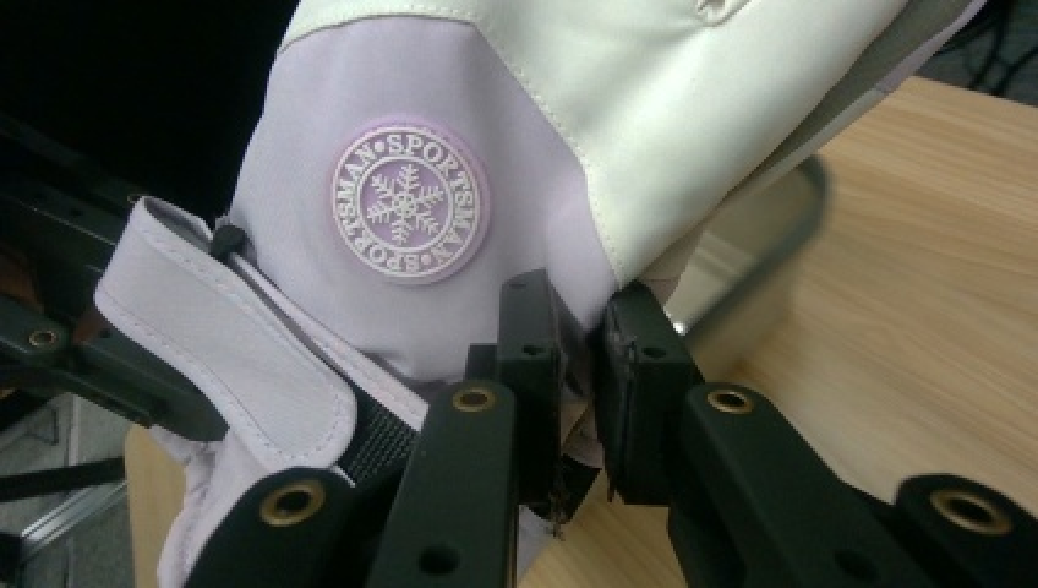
How far is the glove seen at <495, 140> from the round snowflake badge seen at <410, 202>, in millimetres? A rough figure will do. Number only. 19
What gripper opening do I need for the round snowflake badge, in millimetres? A rough figure will do. Number only. 28
